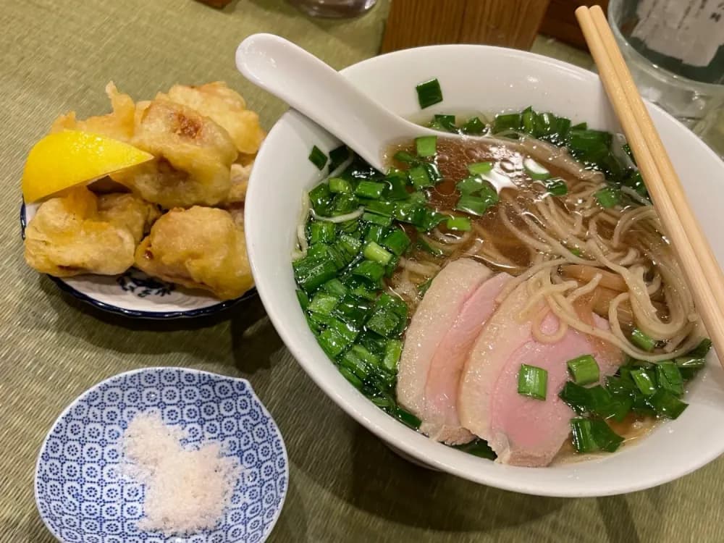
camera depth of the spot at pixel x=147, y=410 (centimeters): 38.6
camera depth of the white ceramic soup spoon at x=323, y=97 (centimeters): 38.2
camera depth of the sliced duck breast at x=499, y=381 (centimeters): 34.1
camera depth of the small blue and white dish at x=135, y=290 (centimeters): 42.1
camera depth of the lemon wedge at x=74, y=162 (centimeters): 40.0
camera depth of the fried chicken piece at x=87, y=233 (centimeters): 40.6
